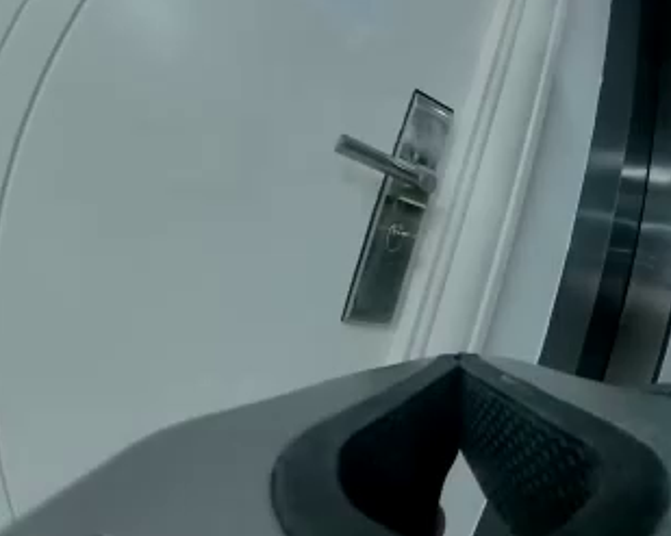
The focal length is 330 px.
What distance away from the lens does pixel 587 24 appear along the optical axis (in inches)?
15.94

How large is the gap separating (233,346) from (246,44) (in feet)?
1.167

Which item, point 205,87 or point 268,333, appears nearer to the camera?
point 205,87

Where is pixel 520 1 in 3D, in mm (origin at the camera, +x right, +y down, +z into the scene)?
(277, -442, 366)

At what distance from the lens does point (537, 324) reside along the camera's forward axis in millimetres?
503

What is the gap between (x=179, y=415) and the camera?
16.34 inches

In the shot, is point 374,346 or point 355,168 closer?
point 355,168

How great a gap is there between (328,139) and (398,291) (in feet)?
0.719

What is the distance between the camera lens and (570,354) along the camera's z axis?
471mm

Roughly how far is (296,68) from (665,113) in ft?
2.328

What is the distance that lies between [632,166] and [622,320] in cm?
30.0

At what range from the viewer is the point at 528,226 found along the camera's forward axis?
1.481 ft

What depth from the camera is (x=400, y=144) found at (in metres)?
0.407

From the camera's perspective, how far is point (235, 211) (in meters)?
0.388

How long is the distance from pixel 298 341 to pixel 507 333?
1.044 ft

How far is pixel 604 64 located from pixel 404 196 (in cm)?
55.5

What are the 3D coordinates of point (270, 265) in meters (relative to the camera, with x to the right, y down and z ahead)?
(-0.078, -0.002, 0.410)

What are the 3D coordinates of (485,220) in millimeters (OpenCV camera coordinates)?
(205, -63, 418)

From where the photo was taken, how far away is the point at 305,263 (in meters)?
0.420

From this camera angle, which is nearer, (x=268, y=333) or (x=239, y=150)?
(x=239, y=150)

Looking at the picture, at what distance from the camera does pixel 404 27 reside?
14.80 inches
